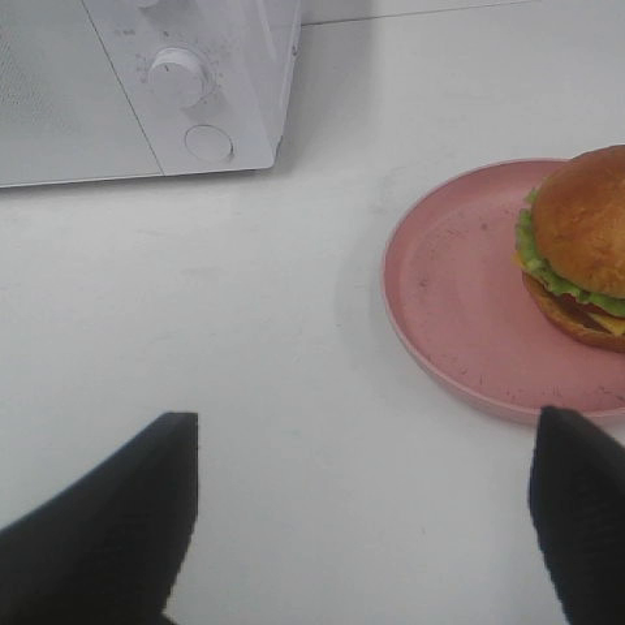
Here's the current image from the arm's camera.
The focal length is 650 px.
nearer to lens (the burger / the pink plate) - The burger
